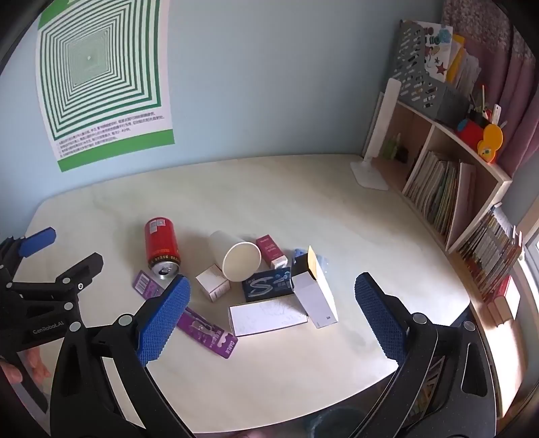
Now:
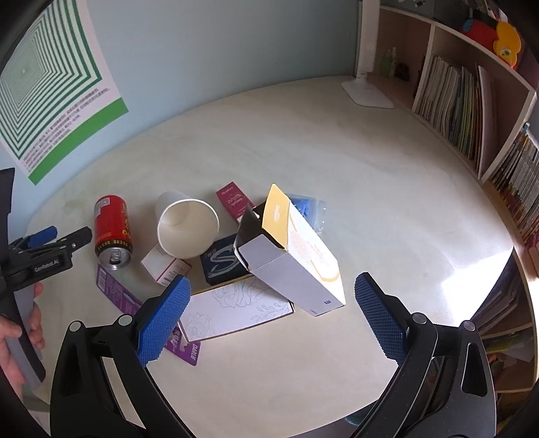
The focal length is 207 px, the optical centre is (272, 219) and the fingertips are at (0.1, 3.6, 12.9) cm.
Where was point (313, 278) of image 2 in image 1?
[325, 300]
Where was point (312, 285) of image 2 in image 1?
[322, 304]
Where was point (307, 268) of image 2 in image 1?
[324, 293]
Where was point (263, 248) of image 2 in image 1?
[305, 278]
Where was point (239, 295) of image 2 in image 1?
[276, 307]
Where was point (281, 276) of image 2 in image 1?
[309, 296]
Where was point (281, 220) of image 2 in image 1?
[313, 265]
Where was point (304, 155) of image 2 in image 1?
[314, 222]
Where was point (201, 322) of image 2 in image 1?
[248, 323]
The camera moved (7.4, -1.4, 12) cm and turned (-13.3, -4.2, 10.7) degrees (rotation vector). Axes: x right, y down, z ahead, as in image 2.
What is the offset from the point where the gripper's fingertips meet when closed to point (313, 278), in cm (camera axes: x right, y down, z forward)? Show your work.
Match in image 1: (325, 300)
Lens distortion: too large to triangulate
Depth by eye ≈ 15.0 cm
Right of the camera ≈ 3.1 cm
Down from the camera ≈ 4.5 cm
From the fingertips = (right, down, depth) - fingertips = (3.1, 4.5, 15.0) - (0.1, 3.6, 12.9) = (3.0, 0.9, 2.1) cm
Would closing now pinch that exact spot? no
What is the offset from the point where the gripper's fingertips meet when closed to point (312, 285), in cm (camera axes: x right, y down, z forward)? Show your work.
Match in image 1: (322, 304)
Lens distortion: too large to triangulate
Depth by eye ≈ 15.5 cm
Right of the camera ≈ 3.1 cm
Down from the camera ≈ 5.2 cm
From the fingertips = (right, down, depth) - fingertips = (3.1, 5.2, 15.5) - (0.1, 3.6, 12.9) = (3.0, 1.6, 2.6) cm
Would closing now pinch that exact spot? no
